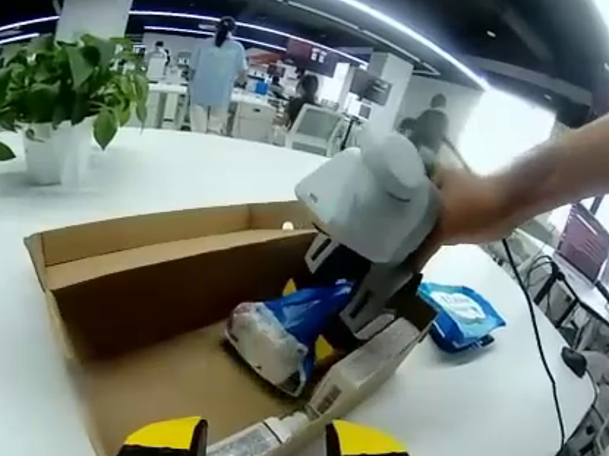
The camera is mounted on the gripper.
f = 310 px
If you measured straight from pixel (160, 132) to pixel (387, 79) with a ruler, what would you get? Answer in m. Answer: 5.29
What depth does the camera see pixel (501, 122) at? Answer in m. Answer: 3.97
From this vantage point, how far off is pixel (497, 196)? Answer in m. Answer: 0.18
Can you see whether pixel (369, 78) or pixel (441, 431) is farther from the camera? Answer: pixel (369, 78)
